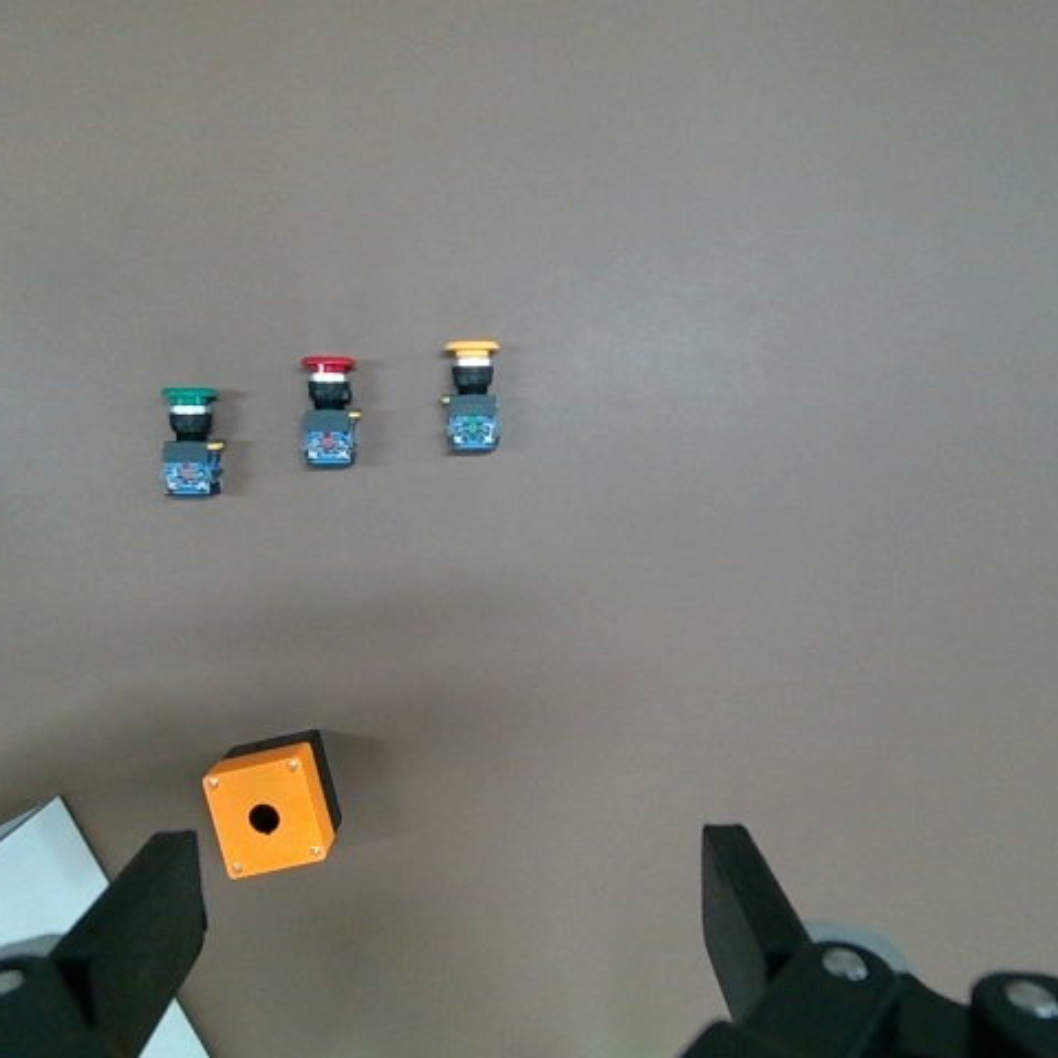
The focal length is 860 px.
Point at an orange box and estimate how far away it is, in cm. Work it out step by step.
Pixel: (270, 792)
Edge pixels: (258, 743), (289, 867)
Size in pixels = sqrt((289 - 258)^2 + (867 - 743)^2) = 128 px
Physical size ≈ 9.1 cm
Depth = focal length * physical size / size in pixels = 860 * 9.1 / 128 = 61.1 cm
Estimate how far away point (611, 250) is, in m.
0.62
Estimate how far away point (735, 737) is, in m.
0.66
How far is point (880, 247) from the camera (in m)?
0.62
